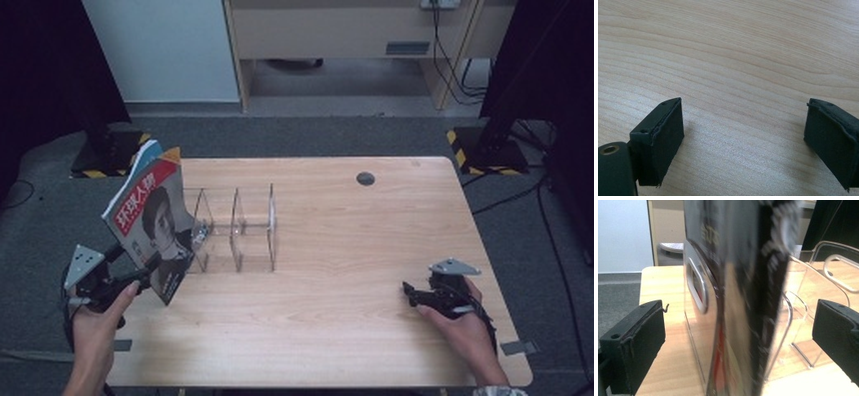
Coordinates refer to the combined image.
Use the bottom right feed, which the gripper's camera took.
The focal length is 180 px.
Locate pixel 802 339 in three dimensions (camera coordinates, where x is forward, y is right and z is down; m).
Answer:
(0.312, 0.127, 0.071)

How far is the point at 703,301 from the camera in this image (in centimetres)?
17.1

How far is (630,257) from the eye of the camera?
1392 mm

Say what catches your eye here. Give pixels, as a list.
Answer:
- transparent rack [828,281]
- magazine [734,301]

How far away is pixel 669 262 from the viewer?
1.809 m

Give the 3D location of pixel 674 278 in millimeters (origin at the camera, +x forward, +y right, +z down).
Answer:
(425, -133, -47)

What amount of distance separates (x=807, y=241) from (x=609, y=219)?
5.261 ft

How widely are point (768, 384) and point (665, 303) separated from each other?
0.233 metres

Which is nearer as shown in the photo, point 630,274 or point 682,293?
point 682,293

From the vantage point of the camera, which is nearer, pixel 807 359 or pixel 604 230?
pixel 807 359

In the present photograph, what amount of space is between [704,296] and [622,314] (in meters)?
1.205

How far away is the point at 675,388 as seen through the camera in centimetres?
21.4

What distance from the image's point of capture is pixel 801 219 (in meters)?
1.706

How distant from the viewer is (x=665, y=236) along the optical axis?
1.413m

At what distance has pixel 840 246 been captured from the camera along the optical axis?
0.286 m

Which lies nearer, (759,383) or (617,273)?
(759,383)

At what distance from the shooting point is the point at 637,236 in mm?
1321
